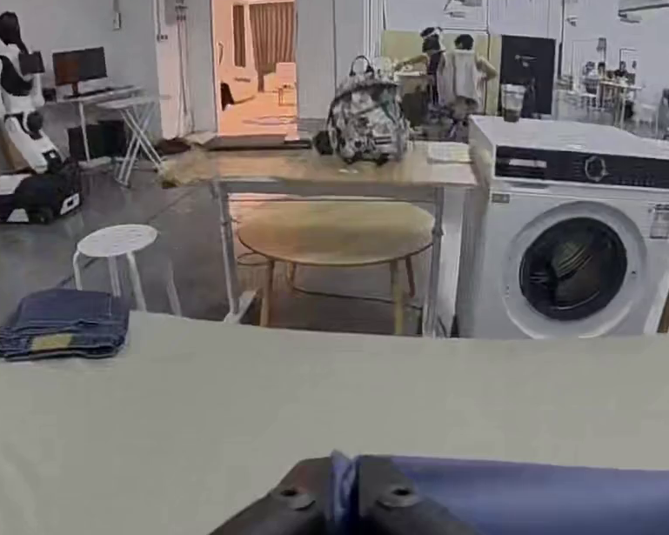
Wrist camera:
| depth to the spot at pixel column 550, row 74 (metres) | 7.00 |
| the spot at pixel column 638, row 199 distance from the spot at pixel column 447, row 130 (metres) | 4.70 |
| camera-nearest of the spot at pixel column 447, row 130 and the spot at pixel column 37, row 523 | spot at pixel column 37, row 523 |
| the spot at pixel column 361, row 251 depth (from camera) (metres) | 1.66 |
